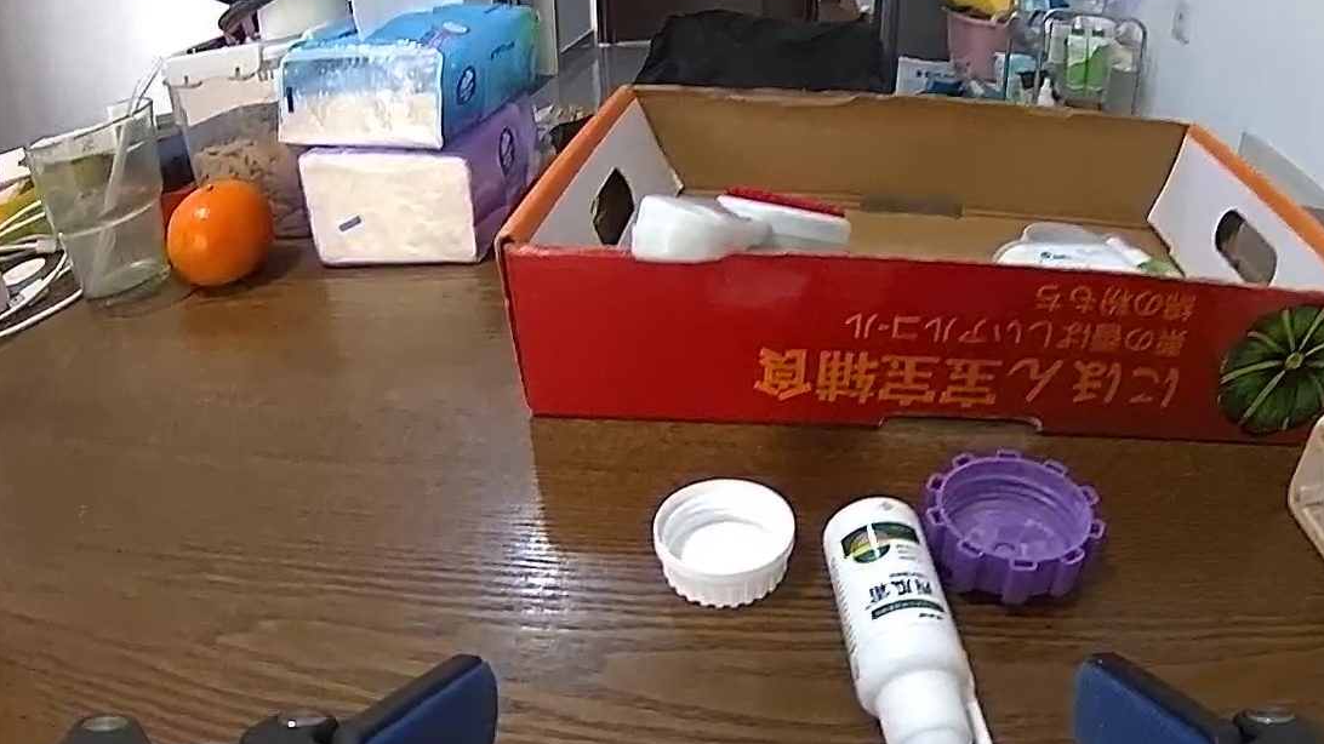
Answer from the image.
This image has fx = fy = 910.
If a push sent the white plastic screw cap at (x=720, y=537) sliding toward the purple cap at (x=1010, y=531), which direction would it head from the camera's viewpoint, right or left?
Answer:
Right
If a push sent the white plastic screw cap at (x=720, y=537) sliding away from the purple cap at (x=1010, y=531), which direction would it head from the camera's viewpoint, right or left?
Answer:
Left
